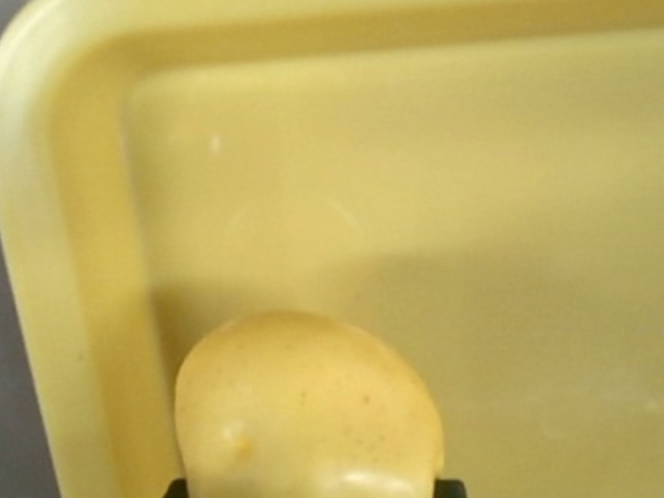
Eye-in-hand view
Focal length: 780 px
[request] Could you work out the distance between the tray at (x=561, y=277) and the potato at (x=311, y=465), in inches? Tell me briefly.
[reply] The tray at (x=561, y=277) and the potato at (x=311, y=465) sit about 4.6 inches from each other.
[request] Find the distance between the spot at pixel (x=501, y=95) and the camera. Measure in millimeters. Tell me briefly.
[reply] The spot at pixel (x=501, y=95) is at a depth of 206 millimeters.
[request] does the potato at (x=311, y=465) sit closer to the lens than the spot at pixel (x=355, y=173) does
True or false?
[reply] true
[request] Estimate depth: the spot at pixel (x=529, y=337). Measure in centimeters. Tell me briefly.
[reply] From the viewpoint of this photo, the spot at pixel (x=529, y=337) is 22.2 centimeters away.
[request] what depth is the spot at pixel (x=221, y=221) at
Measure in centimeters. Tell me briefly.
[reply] The spot at pixel (x=221, y=221) has a depth from the camera of 21.2 centimeters.
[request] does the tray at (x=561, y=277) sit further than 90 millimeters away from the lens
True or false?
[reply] true
